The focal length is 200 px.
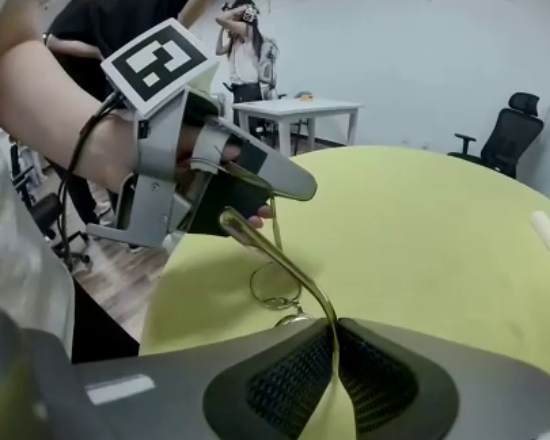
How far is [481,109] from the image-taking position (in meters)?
1.161

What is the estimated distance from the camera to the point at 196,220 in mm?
184

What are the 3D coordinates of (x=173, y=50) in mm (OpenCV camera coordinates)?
(-77, -111, 117)

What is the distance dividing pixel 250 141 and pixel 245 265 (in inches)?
5.99

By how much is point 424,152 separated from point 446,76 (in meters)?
1.824

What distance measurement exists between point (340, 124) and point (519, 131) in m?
2.174

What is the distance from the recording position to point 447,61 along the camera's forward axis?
1.218 metres

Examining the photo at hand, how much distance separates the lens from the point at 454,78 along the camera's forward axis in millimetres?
1244

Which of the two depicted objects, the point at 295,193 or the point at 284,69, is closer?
the point at 295,193

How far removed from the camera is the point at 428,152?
552 mm

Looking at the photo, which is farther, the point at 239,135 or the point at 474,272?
the point at 474,272

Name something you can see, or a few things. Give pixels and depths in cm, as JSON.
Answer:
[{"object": "lenses", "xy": [272, 287], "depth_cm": 22.0}]

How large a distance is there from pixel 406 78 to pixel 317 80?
1.293 meters

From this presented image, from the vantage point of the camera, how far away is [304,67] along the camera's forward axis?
2.569 meters

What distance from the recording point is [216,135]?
14.1cm

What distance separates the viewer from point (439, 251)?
0.717 ft

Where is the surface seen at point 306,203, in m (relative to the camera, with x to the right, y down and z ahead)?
(0.052, -0.029, 0.348)

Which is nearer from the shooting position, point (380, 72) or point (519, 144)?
point (519, 144)
